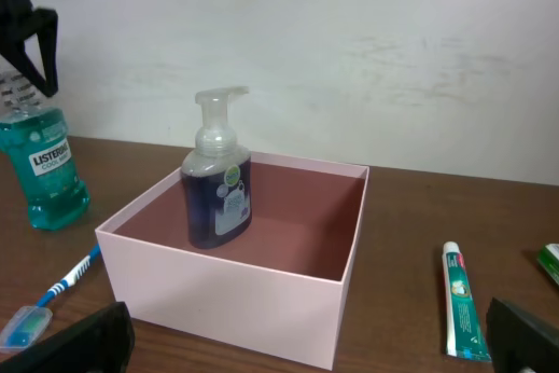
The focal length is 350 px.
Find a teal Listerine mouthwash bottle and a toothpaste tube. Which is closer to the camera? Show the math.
Teal Listerine mouthwash bottle: pixel (29, 130), depth ≈ 36.3 cm
Toothpaste tube: pixel (467, 346), depth ≈ 28.4 cm
Depths: 28.4 < 36.3
Closer: toothpaste tube
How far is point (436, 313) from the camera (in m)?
0.328
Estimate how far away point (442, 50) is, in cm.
52.0
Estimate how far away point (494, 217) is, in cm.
48.7
